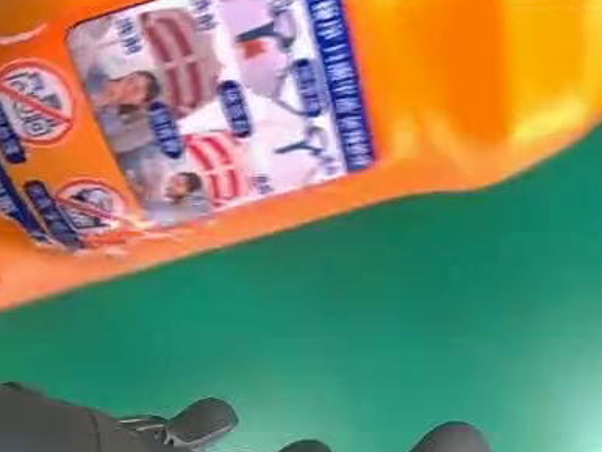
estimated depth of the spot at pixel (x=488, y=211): 8.8 in.
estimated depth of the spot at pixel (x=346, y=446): 11.7 in.
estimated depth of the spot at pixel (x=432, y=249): 9.2 in.
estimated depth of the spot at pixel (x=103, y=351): 9.9 in.
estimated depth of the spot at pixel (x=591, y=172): 8.6 in.
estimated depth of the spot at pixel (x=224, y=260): 9.1 in.
